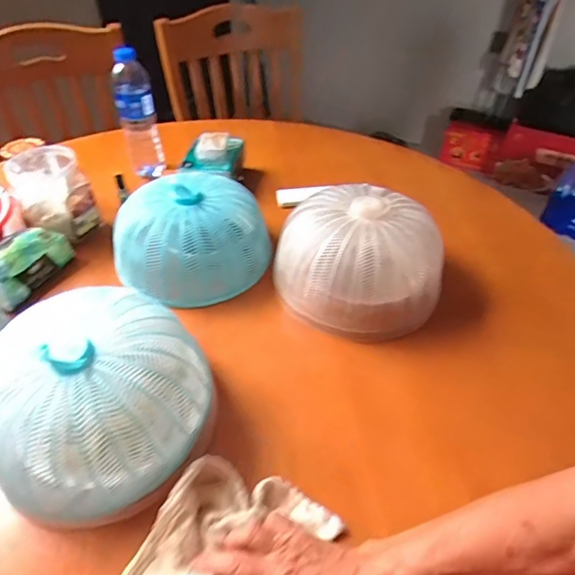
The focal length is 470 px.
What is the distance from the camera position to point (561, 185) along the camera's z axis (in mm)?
1814

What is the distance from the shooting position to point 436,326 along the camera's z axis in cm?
68.9

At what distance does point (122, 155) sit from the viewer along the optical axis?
3.019 feet

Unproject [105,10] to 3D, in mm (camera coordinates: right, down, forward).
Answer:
(-771, -1170, 1974)

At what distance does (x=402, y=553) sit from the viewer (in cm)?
38.1

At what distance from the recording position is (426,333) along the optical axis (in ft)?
2.234

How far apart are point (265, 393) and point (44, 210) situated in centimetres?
45.3

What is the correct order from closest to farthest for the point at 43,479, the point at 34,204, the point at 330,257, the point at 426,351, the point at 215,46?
the point at 43,479 → the point at 330,257 → the point at 426,351 → the point at 34,204 → the point at 215,46

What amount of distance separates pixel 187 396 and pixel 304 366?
180mm

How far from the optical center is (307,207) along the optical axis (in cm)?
67.0

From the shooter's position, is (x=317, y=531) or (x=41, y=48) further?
(x=41, y=48)

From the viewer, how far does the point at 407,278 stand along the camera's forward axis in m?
0.597

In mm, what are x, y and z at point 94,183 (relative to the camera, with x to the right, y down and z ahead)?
(-391, -211, 946)

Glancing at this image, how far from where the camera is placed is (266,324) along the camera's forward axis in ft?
2.133

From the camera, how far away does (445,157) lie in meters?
2.424

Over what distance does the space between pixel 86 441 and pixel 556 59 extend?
86.95 inches

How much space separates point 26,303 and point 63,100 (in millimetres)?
745

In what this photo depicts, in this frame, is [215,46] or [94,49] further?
[215,46]

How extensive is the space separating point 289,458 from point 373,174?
599 mm

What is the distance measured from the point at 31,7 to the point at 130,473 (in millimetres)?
1834

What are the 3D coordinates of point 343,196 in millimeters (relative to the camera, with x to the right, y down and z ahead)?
(79, -128, 657)

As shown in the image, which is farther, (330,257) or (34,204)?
(34,204)

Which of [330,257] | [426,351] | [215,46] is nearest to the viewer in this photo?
[330,257]
